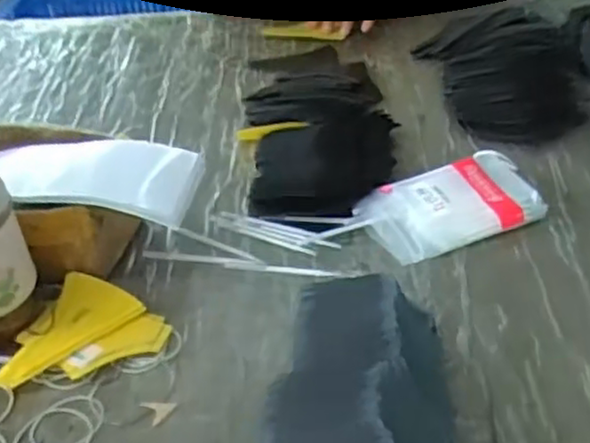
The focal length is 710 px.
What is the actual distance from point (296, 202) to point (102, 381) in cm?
26.1

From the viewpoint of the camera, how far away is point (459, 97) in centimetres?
86.7

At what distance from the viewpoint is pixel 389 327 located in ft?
1.657

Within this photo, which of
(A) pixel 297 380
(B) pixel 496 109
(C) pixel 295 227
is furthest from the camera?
(B) pixel 496 109

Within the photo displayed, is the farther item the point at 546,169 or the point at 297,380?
the point at 546,169

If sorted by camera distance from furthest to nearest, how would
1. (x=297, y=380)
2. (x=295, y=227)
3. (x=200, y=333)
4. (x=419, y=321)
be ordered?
(x=295, y=227) → (x=200, y=333) → (x=419, y=321) → (x=297, y=380)

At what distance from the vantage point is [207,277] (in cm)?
65.4

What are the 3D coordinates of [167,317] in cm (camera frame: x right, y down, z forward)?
(-10.9, 8.2, 61.2)

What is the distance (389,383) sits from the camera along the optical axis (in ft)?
1.521

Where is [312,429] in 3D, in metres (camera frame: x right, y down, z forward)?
(0.011, 0.132, 0.451)

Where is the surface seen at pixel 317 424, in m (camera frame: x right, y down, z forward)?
(0.015, 0.130, 0.452)

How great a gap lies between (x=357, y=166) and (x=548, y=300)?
23.9cm

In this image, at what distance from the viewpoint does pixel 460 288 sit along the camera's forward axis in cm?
61.8

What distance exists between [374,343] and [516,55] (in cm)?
55.1

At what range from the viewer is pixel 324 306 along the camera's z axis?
1.769 feet

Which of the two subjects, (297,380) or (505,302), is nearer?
(297,380)

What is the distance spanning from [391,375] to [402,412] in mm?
25

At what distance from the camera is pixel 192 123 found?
2.864ft

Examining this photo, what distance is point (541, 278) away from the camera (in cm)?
62.2

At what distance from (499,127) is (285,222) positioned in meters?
0.300

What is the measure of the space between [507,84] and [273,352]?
0.489 meters

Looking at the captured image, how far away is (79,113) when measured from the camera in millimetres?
900

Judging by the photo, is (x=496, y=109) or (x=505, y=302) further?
(x=496, y=109)
